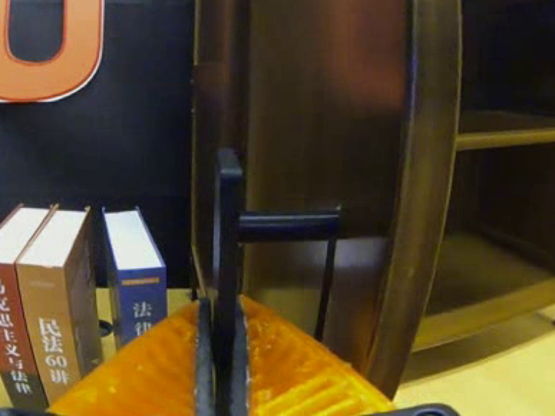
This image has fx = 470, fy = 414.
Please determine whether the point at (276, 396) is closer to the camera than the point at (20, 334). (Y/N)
Y.

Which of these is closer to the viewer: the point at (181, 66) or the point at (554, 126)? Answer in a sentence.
The point at (554, 126) is closer.

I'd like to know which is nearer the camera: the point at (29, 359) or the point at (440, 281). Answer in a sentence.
It's the point at (29, 359).

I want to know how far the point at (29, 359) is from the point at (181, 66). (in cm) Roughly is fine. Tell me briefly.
Just about 57 cm.

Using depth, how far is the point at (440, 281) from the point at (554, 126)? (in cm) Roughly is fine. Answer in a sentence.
It comes to 30 cm.

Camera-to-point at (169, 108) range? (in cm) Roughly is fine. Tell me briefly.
Close to 73 cm.

